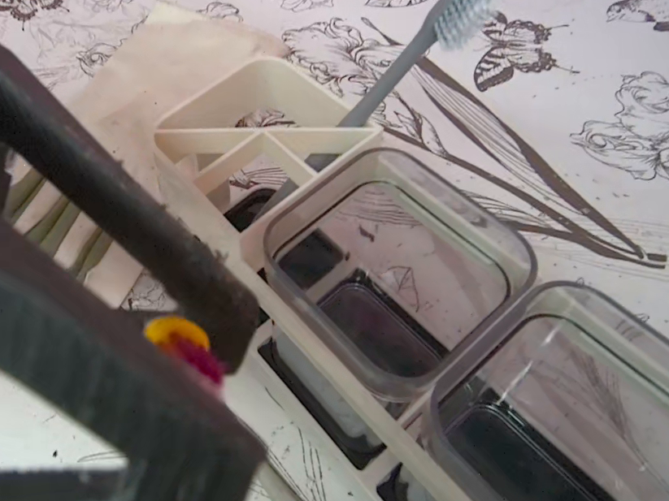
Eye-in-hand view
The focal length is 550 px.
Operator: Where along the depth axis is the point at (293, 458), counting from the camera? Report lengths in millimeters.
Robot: 283 mm
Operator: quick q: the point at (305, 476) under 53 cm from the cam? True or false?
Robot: true
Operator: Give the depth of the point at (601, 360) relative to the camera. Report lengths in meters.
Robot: 0.225 m
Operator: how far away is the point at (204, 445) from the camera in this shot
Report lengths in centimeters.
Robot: 5.8 cm
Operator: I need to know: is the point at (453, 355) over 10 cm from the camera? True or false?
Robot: true
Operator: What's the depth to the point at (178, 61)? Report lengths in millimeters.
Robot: 411 mm
